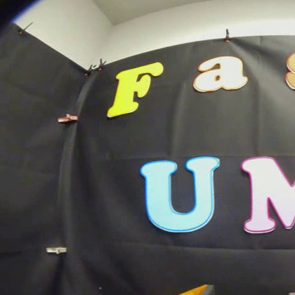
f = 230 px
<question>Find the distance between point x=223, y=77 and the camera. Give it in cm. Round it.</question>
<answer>97 cm</answer>
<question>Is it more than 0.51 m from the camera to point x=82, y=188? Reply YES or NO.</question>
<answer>YES</answer>
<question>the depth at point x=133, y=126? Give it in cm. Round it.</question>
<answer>110 cm</answer>
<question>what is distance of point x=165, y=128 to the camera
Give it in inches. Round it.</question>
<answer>39 in</answer>
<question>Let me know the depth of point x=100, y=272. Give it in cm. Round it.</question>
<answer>96 cm</answer>
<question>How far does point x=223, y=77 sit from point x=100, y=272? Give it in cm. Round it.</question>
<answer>116 cm</answer>
